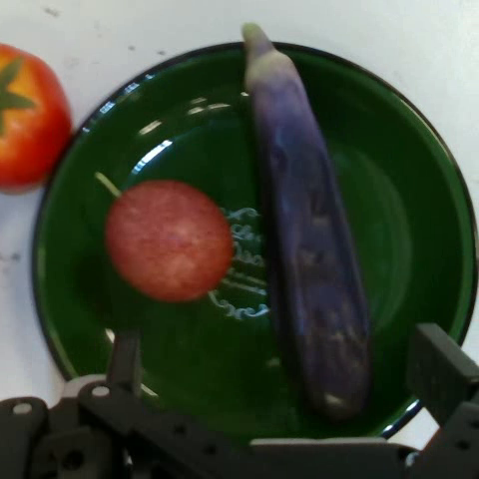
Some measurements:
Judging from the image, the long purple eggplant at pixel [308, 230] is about 21 centimeters long.
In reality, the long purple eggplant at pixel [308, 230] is 4 centimeters wide.
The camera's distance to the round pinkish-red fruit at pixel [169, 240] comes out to 29 centimeters.
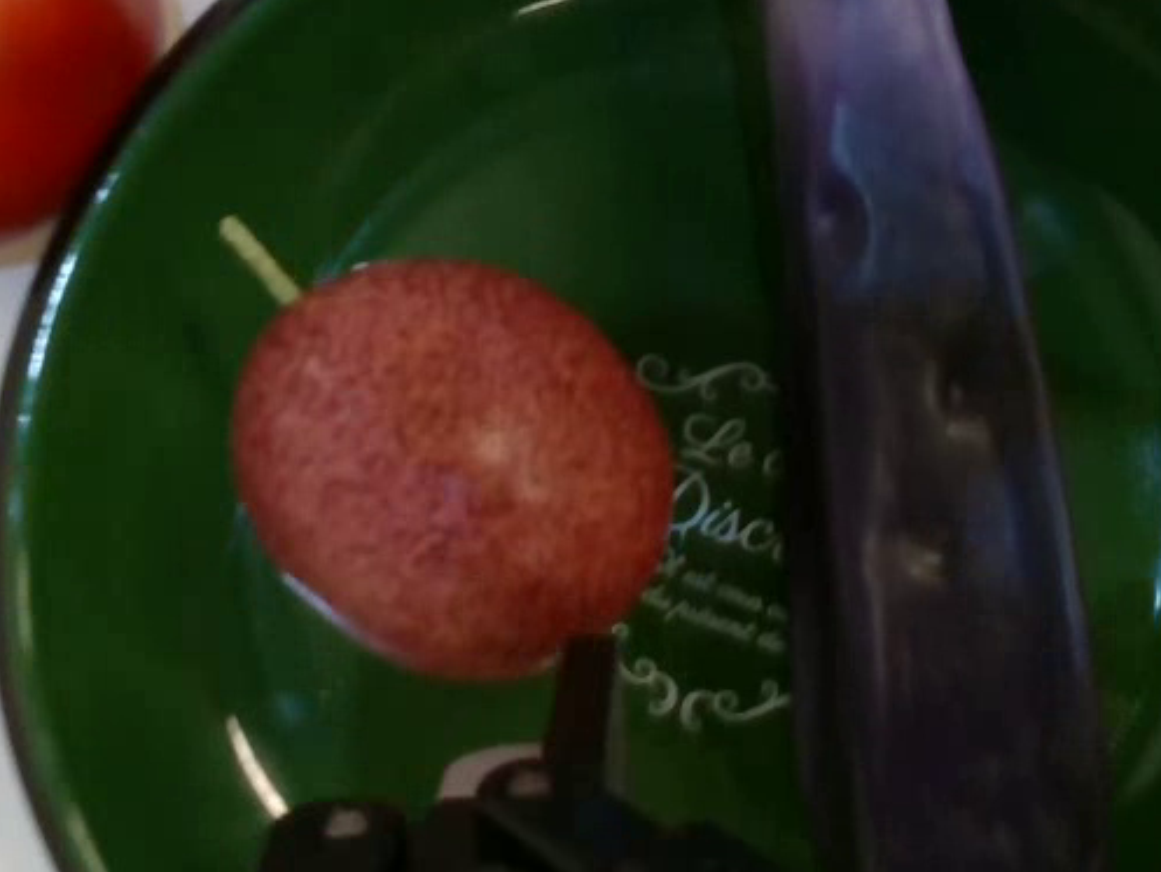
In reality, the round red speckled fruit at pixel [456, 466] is 7 centimeters wide.
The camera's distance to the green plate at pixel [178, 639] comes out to 24 centimeters.
